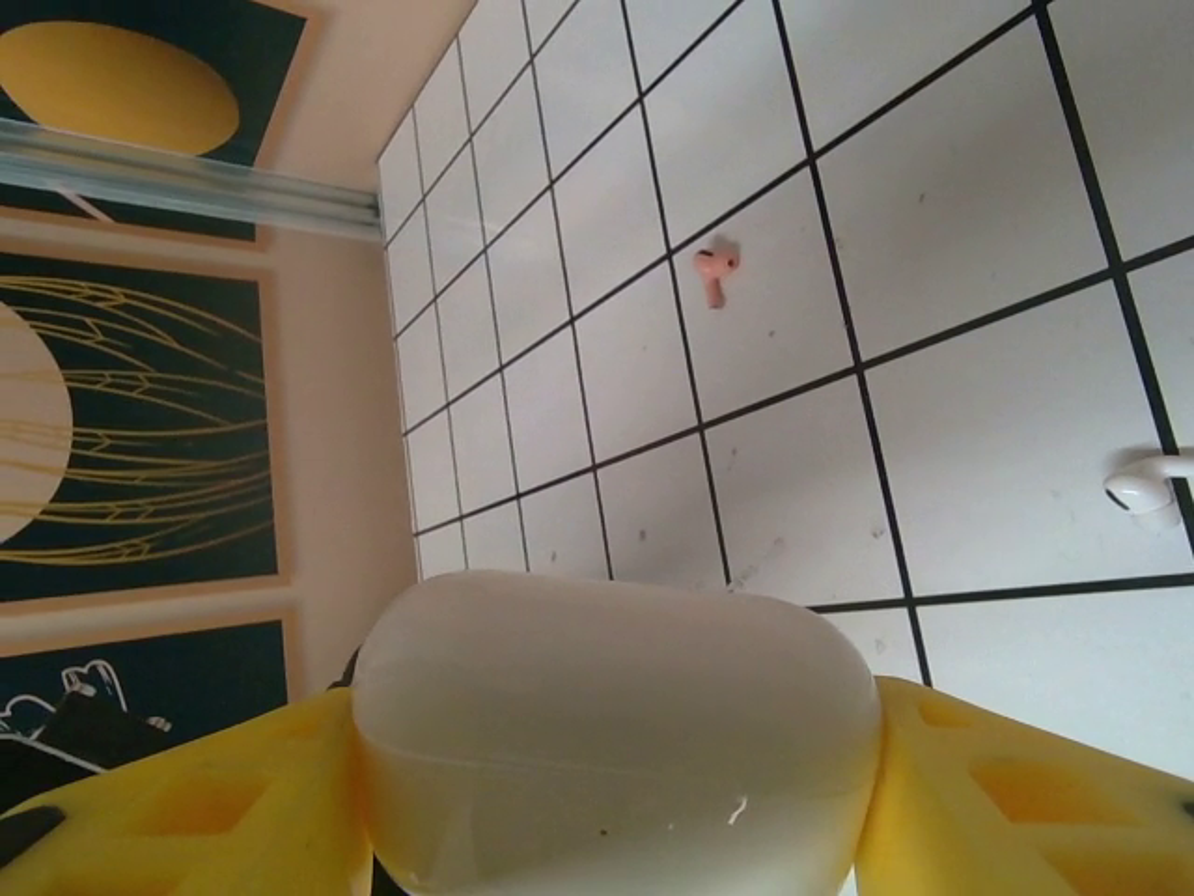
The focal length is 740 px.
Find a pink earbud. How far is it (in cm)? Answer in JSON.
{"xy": [715, 266], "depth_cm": 37.0}
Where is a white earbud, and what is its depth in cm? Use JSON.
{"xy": [1138, 486], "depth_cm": 23.1}
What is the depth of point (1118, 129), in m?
0.24
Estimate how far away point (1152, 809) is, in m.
0.06
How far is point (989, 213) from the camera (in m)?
0.27
